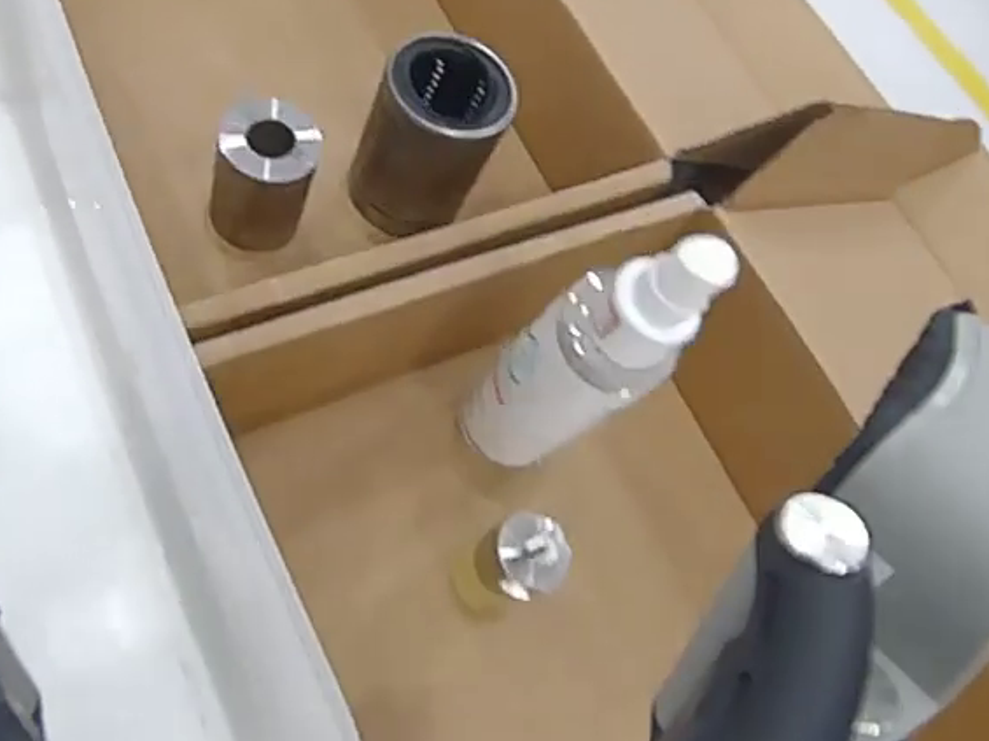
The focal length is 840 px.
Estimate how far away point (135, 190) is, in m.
0.341
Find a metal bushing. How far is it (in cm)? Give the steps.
Position in the image: (413, 130)
Opposite edges: (371, 107), (484, 164)
Span in pixels = √((484 − 371)² + (164 − 107)²) = 127 px
Real span ≈ 4.8 cm
Depth = focal length × real span / span in pixels = 840 × 4.8 / 127 = 31.7 cm
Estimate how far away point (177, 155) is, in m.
0.354
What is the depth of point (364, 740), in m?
0.272
